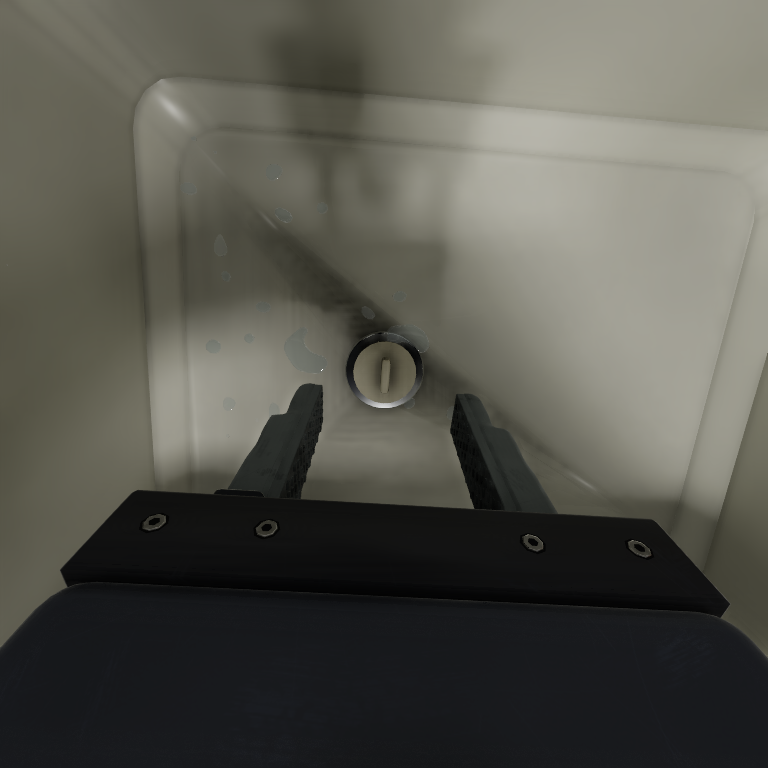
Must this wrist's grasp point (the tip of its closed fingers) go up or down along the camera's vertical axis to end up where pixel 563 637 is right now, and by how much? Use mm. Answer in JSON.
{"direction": "down", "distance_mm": 26}

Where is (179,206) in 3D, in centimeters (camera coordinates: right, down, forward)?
(-14.0, -12.1, 24.6)

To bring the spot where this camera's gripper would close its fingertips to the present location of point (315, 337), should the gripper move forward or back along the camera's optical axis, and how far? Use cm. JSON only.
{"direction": "forward", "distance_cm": 10.2}

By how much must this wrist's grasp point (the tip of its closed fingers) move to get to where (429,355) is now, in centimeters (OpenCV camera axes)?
(3.2, -3.2, 10.6)

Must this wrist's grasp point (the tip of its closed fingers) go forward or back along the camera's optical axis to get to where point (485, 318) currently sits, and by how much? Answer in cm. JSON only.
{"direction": "forward", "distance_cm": 10.1}

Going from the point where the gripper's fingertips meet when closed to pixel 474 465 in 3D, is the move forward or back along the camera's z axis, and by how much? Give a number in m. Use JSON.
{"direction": "back", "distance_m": 0.041}

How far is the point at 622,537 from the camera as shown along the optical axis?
0.234 ft

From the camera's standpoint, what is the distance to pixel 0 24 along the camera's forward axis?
145 mm

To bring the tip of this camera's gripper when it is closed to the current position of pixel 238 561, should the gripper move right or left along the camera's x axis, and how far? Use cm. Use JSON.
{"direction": "left", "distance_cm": 2.6}

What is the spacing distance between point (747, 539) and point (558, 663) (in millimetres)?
328

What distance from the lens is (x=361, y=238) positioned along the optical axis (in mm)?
252

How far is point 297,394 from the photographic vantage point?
0.147 m

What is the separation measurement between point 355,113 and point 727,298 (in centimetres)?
29.4

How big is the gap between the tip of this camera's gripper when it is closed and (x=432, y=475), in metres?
0.146

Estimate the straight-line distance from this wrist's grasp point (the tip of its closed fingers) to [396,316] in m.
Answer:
0.117

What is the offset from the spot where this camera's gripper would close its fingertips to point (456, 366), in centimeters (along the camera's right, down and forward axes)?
(5.3, -2.4, 10.8)

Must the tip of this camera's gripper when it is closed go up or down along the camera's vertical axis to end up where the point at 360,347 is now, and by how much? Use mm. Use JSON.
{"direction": "up", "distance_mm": 38}

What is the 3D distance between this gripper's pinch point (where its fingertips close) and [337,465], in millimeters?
141

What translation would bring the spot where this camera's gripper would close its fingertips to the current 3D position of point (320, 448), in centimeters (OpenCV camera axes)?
(-5.2, 4.0, 12.0)

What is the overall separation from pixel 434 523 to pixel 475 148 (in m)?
0.257
